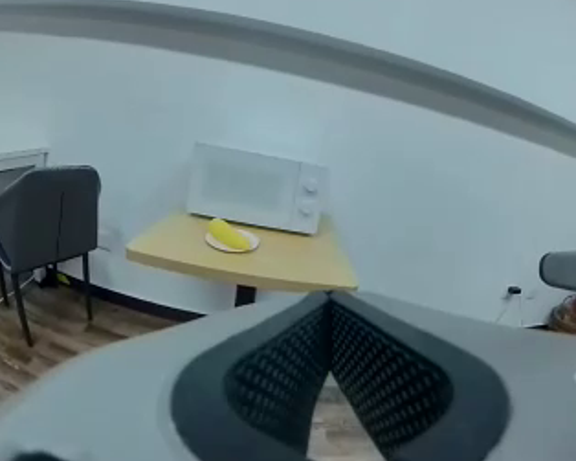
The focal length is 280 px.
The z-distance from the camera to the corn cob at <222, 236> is 80.6cm.
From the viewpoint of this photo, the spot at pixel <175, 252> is 71.5cm away.
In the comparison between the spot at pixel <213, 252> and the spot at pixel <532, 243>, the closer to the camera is the spot at pixel <213, 252>.
